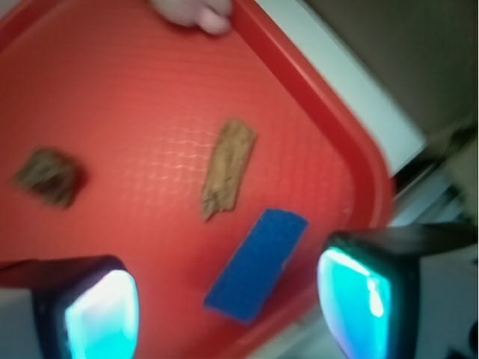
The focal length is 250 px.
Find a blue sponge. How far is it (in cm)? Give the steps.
Position in the image: (256, 265)
Opposite edges: (226, 315), (288, 212)
Size in pixels = √((288 - 226)² + (315 - 212)²) = 120 px
Real size ≈ 6.8 cm
Distance from the camera = focal length · real size / size in pixels = 250 · 6.8 / 120 = 14.2 cm
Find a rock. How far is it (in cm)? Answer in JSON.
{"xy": [49, 176], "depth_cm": 13.5}
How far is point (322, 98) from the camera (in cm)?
15.3
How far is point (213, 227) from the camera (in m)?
0.16
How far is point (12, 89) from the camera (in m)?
0.17
